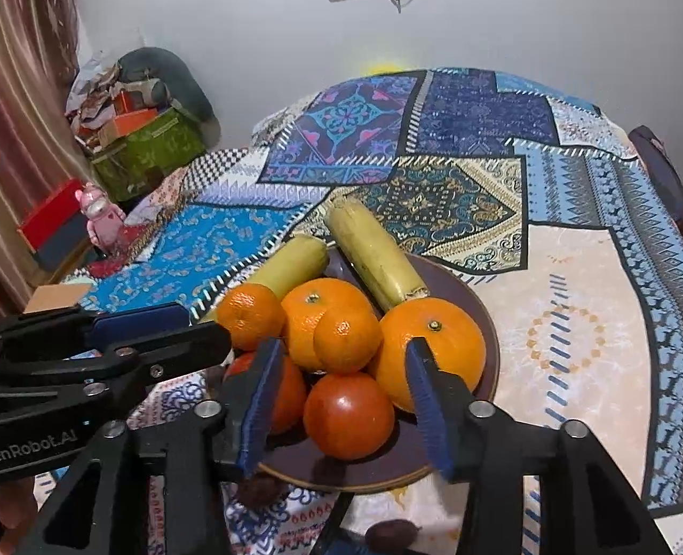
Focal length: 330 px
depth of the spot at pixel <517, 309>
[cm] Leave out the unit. 20.7
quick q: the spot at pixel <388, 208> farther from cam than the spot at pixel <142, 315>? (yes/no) Yes
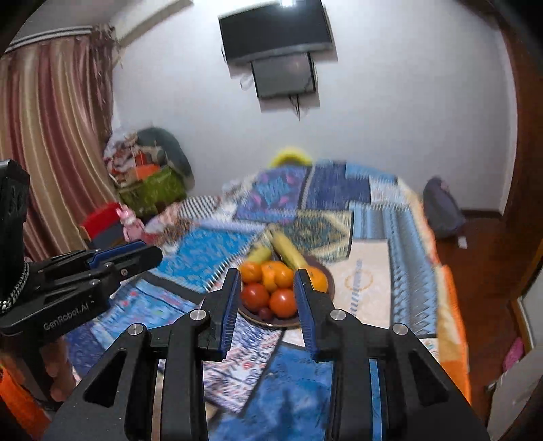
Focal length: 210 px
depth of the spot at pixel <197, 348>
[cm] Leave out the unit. 6.2
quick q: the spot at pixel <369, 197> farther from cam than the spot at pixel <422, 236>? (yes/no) Yes
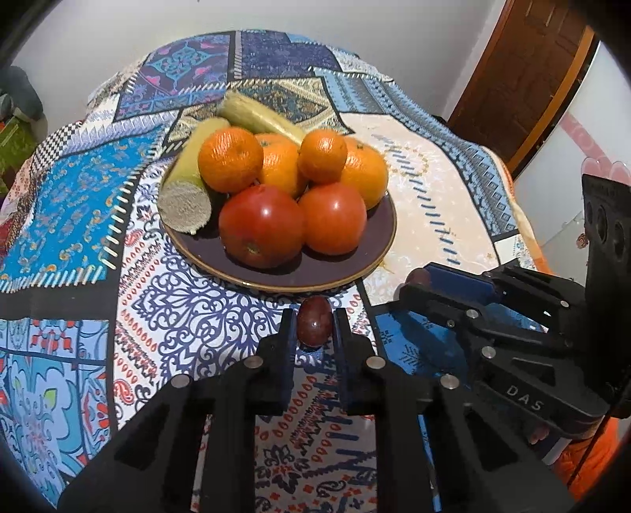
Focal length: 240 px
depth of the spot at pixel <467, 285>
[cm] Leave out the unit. 13.6
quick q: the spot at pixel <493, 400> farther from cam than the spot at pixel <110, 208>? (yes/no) No
